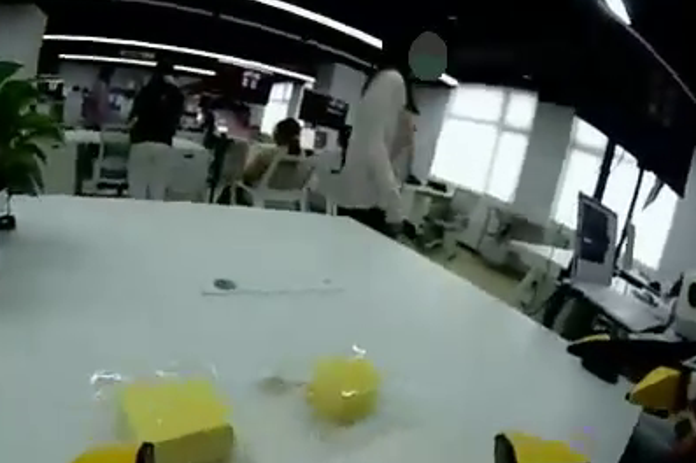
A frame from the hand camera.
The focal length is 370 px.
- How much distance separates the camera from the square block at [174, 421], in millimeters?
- around 260 millimeters
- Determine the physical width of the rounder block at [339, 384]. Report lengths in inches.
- around 3 inches
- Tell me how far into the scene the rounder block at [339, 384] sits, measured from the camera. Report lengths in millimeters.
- around 375 millimeters
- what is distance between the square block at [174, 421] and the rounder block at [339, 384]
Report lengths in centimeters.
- around 18 centimeters
